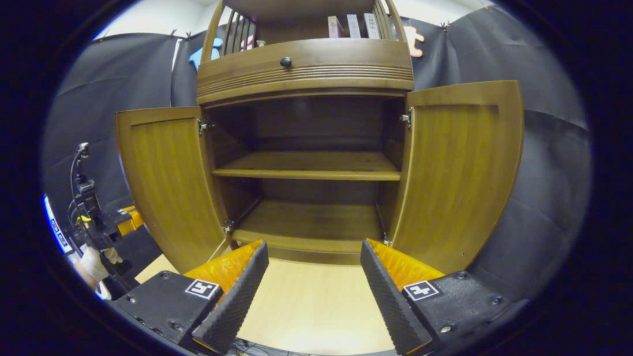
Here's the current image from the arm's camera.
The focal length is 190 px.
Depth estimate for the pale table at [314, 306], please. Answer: 16.0 inches
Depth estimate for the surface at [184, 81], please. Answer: 29.6 inches
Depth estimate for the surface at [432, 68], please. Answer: 28.1 inches
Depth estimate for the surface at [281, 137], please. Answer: 30.4 inches
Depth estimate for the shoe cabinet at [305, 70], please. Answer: 13.4 inches
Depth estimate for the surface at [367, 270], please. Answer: 4.9 inches
